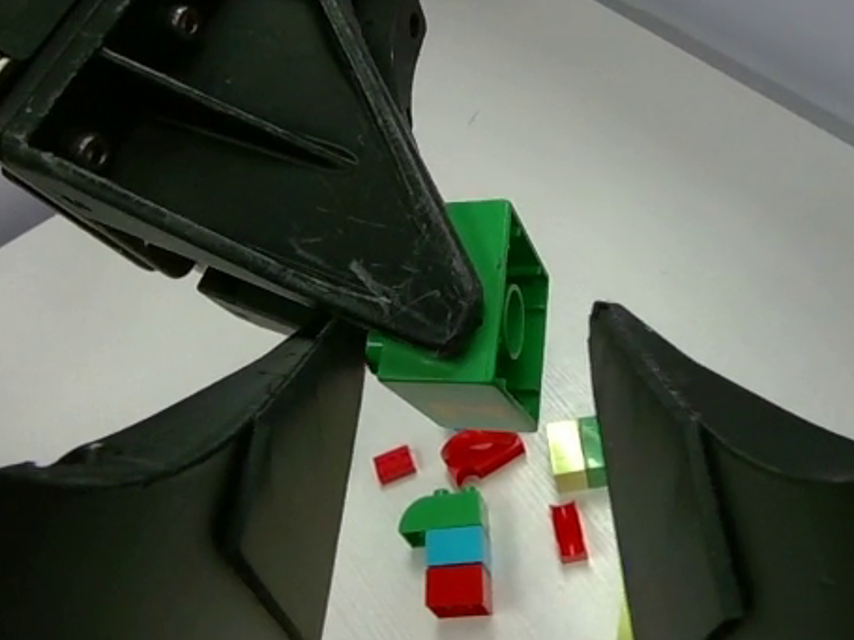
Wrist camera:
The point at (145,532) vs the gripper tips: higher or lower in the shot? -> Lower.
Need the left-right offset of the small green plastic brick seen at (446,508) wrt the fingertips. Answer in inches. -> Left 0.6 inches.
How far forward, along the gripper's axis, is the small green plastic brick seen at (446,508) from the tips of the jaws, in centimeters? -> 6.5 centimeters.
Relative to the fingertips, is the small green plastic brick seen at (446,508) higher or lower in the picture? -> Lower.
